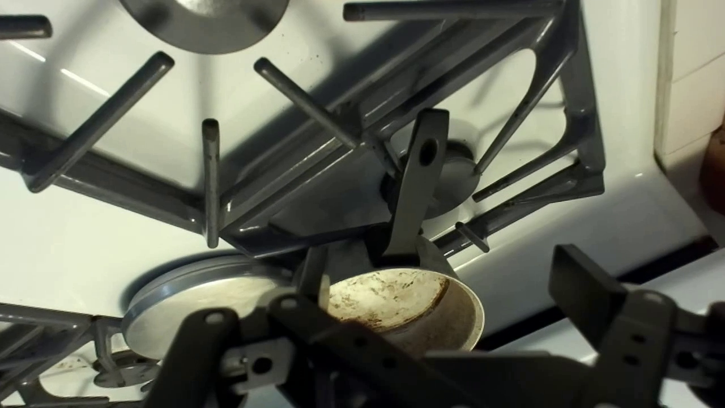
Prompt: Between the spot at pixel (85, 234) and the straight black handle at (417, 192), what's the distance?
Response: 211 millimeters

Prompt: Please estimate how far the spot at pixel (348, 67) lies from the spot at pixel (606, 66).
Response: 167 millimeters

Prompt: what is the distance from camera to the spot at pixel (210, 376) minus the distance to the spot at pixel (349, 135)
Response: -131 millimeters

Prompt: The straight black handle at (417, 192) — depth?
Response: 249 millimeters

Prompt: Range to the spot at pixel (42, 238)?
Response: 256 millimeters

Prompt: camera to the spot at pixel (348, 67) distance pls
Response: 242 millimeters

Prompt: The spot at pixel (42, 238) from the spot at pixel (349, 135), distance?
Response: 203 millimeters

